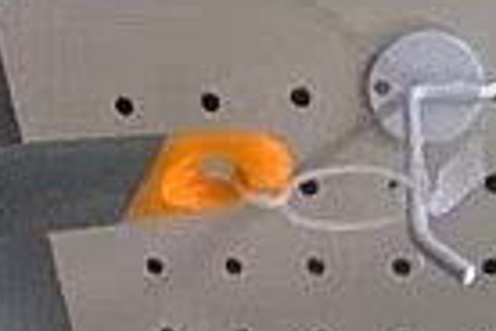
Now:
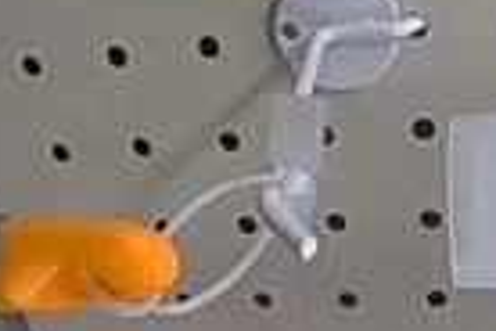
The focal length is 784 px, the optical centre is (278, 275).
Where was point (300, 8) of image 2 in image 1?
[393, 68]
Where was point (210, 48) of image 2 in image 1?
[301, 99]
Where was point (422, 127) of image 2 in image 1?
[493, 182]
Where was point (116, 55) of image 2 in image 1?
[210, 101]
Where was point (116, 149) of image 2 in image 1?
hidden
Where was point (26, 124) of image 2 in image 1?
hidden
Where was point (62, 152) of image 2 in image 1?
hidden
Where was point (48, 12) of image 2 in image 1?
[149, 58]
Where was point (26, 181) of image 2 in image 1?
hidden
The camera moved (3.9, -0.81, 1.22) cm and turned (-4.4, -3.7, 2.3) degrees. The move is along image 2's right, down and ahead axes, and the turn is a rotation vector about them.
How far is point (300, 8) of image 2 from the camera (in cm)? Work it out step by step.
Match in image 1: (393, 68)
Lens distortion: small
Corrected for the turn = (393, 68) rotated by (4.4, 3.7, -2.3) degrees = (439, -6)
Disparity in x = 439 − 300 = 139 px
Pixels from centre = 439 − 278 = 161 px
Depth = (focal length × move right − pixels from centre × move ahead) ÷ disparity = (784 × 3.9 − 161 × 1.22) ÷ 139 = (3057.6 − 196.42) ÷ 139 = 2861.18 ÷ 139 = 20.6 cm
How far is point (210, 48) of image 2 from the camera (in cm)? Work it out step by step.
Match in image 1: (301, 99)
Lens distortion: small
Corrected for the turn = (301, 99) rotated by (4.4, 3.7, -2.3) degrees = (344, 32)
Disparity in x = 344 − 210 = 134 px
Pixels from centre = 344 − 278 = 66 px
Depth = (focal length × move right − pixels from centre × move ahead) ÷ disparity = (784 × 3.9 − 66 × 1.22) ÷ 134 = (3057.6 − 80.52) ÷ 134 = 2977.08 ÷ 134 = 22.2 cm
